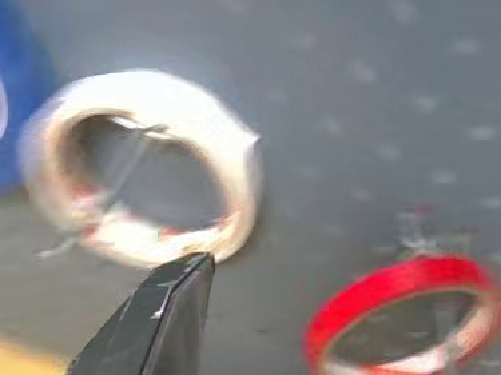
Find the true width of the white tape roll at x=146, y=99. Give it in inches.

3.7 in

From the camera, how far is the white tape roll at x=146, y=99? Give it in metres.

0.190 m

